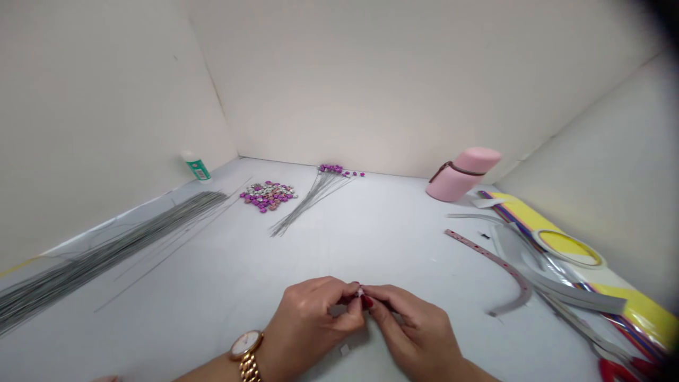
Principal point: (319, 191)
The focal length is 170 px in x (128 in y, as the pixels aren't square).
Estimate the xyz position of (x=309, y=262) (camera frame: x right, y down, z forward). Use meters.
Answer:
(-0.015, 0.148, 0.258)

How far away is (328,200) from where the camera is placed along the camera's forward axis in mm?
393

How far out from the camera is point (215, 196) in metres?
0.37

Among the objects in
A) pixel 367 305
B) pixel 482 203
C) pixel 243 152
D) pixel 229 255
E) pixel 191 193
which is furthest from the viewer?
pixel 243 152

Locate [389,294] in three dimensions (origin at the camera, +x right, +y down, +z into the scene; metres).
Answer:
(0.072, 0.140, 0.169)

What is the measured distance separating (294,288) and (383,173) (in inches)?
18.45

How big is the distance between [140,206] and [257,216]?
9.39 inches

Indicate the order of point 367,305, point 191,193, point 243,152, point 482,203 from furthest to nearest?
point 243,152 → point 482,203 → point 191,193 → point 367,305

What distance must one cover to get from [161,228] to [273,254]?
21.3 cm

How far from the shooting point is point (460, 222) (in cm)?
36.0

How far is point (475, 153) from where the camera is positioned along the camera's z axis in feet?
1.12

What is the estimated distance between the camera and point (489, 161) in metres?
0.34

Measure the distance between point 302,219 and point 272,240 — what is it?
0.08 m

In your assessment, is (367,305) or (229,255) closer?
(367,305)

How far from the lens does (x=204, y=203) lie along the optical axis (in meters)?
0.35

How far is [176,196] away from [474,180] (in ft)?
2.16

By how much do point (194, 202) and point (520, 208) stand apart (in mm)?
738

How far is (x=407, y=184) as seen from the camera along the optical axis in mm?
481

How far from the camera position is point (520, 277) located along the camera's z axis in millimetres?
259

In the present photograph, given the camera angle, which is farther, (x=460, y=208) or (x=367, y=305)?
(x=460, y=208)

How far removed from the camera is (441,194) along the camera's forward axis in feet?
1.36

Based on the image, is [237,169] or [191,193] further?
[237,169]

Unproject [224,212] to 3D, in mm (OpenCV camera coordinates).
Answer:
(-192, 57, 333)
